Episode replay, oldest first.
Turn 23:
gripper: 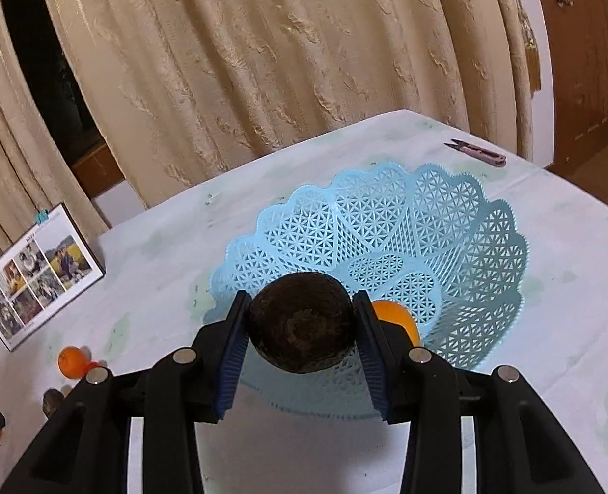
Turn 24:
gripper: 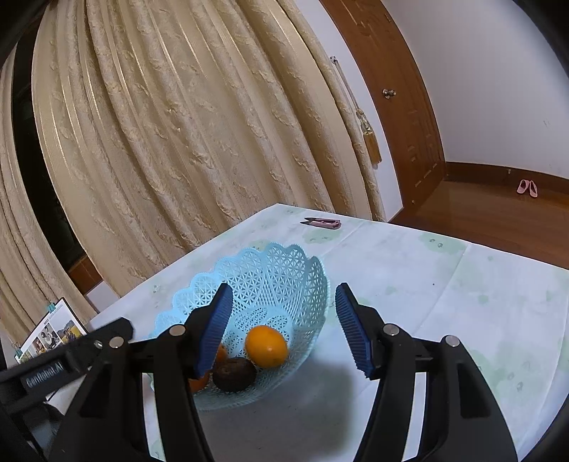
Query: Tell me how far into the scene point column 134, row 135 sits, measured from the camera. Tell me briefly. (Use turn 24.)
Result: Somewhere near 48.8cm.
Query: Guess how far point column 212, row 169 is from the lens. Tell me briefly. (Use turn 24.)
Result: Estimated at 64.2cm.
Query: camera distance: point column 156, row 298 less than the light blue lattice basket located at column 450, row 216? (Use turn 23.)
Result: no
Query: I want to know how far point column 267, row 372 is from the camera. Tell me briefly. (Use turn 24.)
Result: 16.2cm.
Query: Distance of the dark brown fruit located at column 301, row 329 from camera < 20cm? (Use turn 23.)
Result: yes
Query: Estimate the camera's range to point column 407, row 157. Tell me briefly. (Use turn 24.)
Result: 137.5cm.
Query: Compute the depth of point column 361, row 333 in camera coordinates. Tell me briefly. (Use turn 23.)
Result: The camera is 10.2cm from point column 361, row 333.
